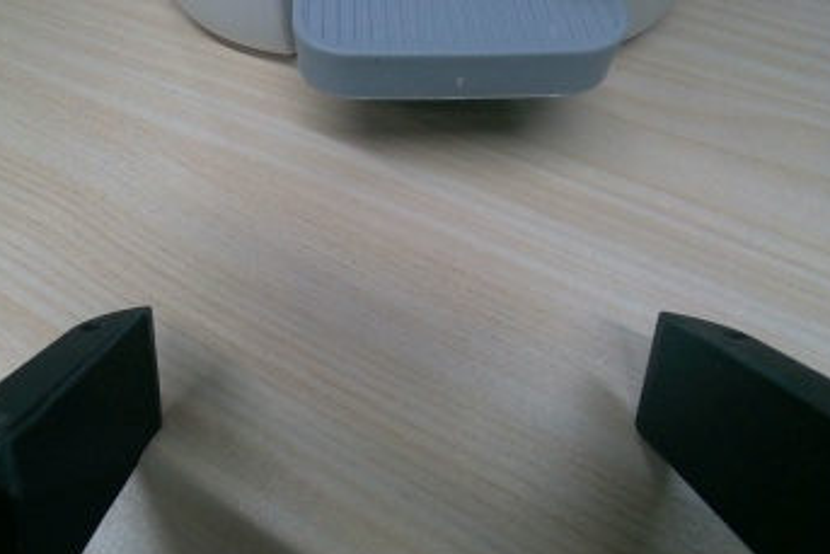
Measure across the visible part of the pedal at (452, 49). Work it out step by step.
True size ~ 6.1 cm
Endpoints: (298, 49), (615, 49)
Size in the image = 615 - 298 = 317 px
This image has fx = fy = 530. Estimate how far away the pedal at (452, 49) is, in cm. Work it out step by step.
Distance from the camera = focal length * true size / size in the image = 530 * 6.1 / 317 = 10.2 cm
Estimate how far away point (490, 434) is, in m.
0.099
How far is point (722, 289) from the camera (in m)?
0.113
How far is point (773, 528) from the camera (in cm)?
6.5
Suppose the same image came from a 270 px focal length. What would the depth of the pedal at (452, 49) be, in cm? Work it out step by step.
Distance from the camera = focal length * true size / size in the image = 270 * 6.1 / 317 = 5.2 cm
